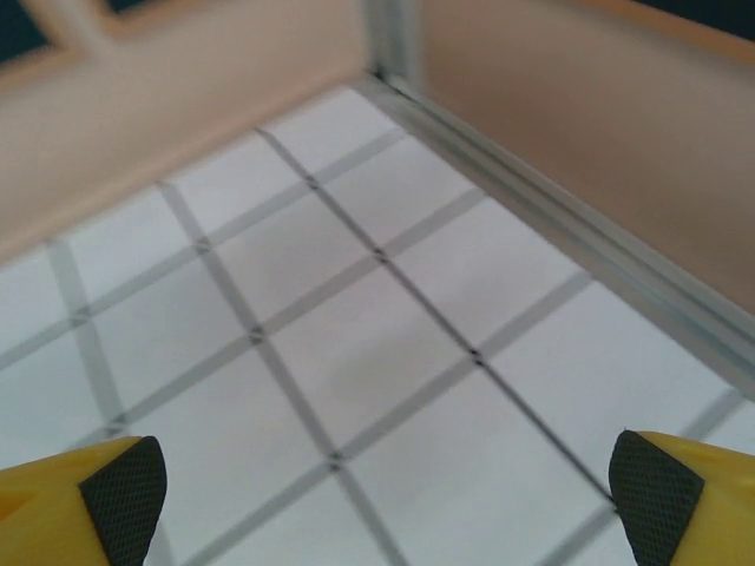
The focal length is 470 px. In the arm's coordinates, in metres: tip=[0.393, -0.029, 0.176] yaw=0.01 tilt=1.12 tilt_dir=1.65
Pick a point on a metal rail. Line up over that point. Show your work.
Metal rail: pixel (566, 225)
Spot straight below the gripper: (443, 562)
Gap right in the picture: about 0.105 m
Gap up in the picture: about 0.199 m
Picture right, in the arm's axes = (cos(yaw), sin(yaw)) = (cos(0.01), sin(0.01)) = (1.000, 0.010)
Picture up, in the arm's axes = (-sin(yaw), cos(yaw)) = (-0.010, 1.000)
Move = gap right * picture right + gap up * picture up = 0.105 * (1.000, 0.010) + 0.199 * (-0.010, 1.000) = (0.103, 0.200) m
Target = tip + move = (0.393, -0.029) + (0.103, 0.200) = (0.496, 0.171) m
Length of the move = sqrt(0.103^2 + 0.200^2) = 0.225 m
Lined up before the move (within 0.02 m)? 0.225 >= 0.02, so no
